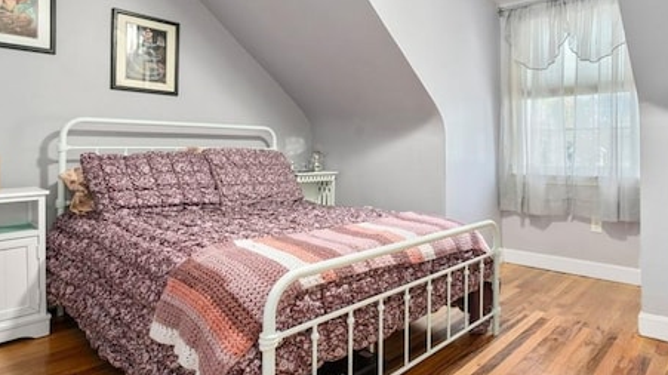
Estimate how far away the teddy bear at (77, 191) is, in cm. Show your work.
Edge pixels: (70, 168), (83, 214)
Physical size ≈ 27.6 cm
Apparent size = √((83 − 70)² + (214 − 168)²) = 48 px
Focal length ≈ 450 px
Depth = focal length × physical size ÷ apparent size = 450 × 27.6 ÷ 48 = 258.8 cm
